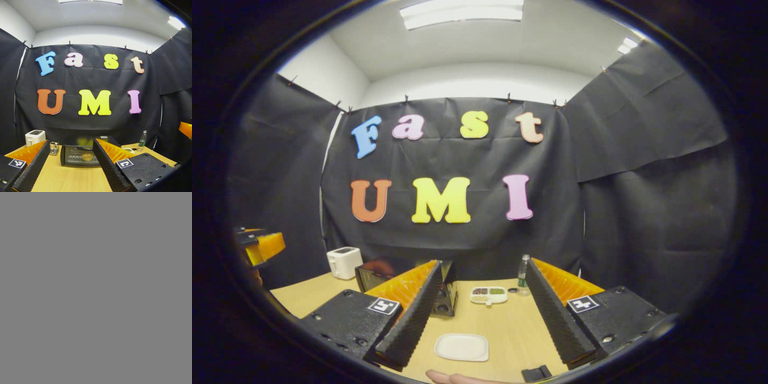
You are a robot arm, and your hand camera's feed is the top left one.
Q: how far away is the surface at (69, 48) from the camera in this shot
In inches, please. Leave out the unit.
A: 41.3
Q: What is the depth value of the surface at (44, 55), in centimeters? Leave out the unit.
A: 95.9
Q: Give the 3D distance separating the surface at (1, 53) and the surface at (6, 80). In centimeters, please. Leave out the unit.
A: 35.9
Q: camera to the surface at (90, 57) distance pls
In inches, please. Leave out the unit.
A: 42.3
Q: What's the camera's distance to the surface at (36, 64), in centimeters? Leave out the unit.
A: 92.6
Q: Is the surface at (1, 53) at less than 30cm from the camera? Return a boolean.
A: False
